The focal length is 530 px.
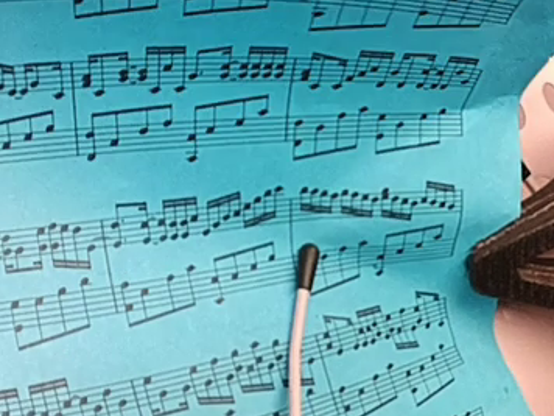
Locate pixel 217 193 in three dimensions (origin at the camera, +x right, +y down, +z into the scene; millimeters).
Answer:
(-16, -4, 139)

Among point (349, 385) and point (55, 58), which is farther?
point (349, 385)

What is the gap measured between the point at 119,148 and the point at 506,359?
148 millimetres

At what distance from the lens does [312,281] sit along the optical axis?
14.9 cm

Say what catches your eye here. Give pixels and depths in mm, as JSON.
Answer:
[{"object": "sheet", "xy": [176, 123], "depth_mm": 128}]

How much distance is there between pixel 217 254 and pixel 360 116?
53 mm

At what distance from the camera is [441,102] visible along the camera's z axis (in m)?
0.144

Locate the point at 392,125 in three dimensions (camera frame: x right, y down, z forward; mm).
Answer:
(32, -23, 144)

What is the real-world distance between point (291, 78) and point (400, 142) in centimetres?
3.9

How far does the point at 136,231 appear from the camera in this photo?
0.433 feet

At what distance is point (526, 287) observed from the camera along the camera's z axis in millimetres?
158

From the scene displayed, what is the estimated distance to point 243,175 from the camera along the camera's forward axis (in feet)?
0.457

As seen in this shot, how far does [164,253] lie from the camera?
5.30 inches

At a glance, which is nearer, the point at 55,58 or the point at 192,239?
the point at 55,58

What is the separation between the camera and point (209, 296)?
13.7 cm

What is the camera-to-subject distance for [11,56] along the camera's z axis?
0.106m

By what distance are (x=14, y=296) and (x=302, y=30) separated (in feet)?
0.301
